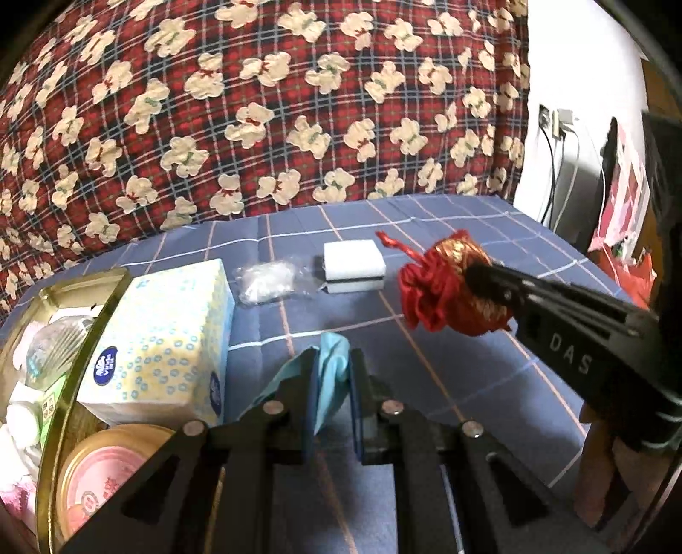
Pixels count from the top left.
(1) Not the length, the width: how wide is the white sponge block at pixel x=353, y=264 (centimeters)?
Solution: 5.7 cm
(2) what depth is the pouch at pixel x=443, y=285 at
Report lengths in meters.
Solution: 0.122 m
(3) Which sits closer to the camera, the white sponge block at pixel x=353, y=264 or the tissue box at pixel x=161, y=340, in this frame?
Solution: The tissue box
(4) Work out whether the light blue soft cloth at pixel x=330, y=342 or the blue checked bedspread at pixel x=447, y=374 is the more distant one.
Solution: The blue checked bedspread
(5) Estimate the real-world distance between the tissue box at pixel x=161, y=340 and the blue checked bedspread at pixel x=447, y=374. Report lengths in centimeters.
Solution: 18.8 cm
